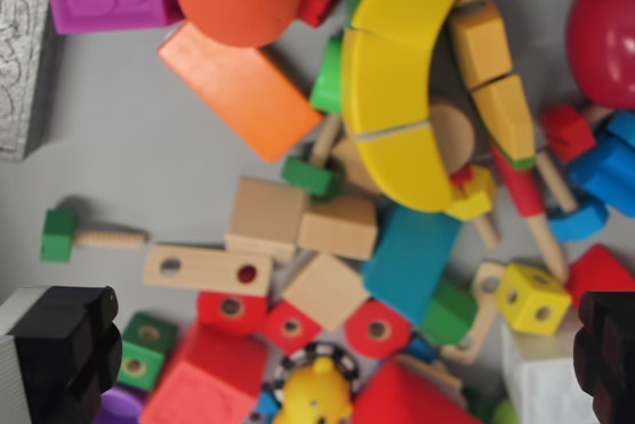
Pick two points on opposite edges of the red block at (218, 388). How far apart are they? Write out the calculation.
Physical size ~ 5.8 cm
Opposite edges: (165, 373), (256, 400)
Apparent size = sqrt((256 - 165)**2 + (400 - 373)**2) = 95 px
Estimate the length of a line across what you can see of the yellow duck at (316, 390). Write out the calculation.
Physical size ~ 4.6 cm
Opposite edges: (283, 390), (350, 390)
Apparent size = 350 - 283 = 67 px
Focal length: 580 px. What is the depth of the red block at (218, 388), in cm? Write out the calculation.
Distance = focal length * physical size / apparent size = 580 * 5.8 / 95 = 35.4 cm
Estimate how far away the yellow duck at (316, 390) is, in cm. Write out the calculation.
Distance = focal length * physical size / apparent size = 580 * 4.6 / 67 = 39.8 cm
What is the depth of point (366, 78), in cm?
28.0
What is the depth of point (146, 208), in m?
0.377
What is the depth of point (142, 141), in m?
0.362
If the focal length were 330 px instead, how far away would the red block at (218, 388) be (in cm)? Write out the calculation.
Distance = focal length * physical size / apparent size = 330 * 5.8 / 95 = 20.1 cm
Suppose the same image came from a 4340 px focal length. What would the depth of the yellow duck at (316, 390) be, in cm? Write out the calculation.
Distance = focal length * physical size / apparent size = 4340 * 4.6 / 67 = 298.0 cm
